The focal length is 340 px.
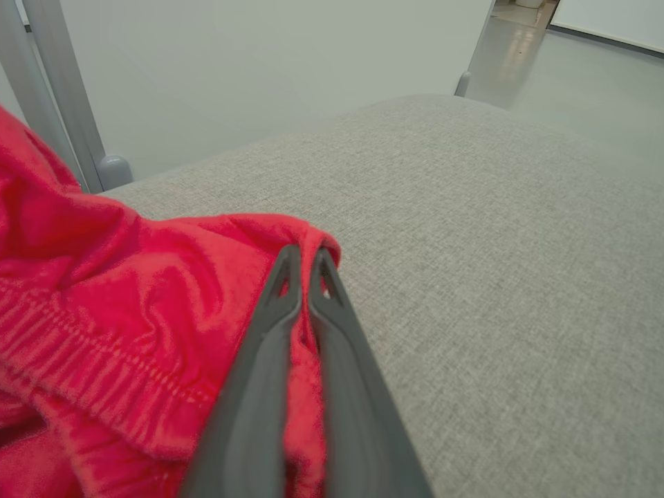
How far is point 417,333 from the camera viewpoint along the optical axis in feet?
0.47

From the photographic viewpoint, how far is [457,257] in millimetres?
182

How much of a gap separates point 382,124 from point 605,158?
0.21 m

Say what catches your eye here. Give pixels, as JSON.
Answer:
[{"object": "elastic waistband", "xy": [55, 346]}]

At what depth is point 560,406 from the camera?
13.0 centimetres

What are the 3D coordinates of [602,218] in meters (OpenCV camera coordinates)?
(0.178, -0.020, 0.240)

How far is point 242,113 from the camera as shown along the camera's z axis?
55.0cm

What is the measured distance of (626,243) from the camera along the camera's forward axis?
0.22 m

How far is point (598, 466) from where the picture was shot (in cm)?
11.6

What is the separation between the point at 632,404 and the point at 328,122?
0.928ft

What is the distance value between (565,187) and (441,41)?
739 millimetres

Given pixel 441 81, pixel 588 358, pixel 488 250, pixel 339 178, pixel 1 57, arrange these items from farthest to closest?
pixel 441 81 > pixel 1 57 > pixel 339 178 > pixel 488 250 > pixel 588 358

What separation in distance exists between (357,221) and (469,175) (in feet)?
0.37

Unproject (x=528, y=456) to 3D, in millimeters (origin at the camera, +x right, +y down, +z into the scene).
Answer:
(62, 66, 114)

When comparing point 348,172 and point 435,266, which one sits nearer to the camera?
point 435,266

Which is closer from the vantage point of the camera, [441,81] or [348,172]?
[348,172]

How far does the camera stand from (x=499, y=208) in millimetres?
226

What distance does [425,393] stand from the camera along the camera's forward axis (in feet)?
0.40
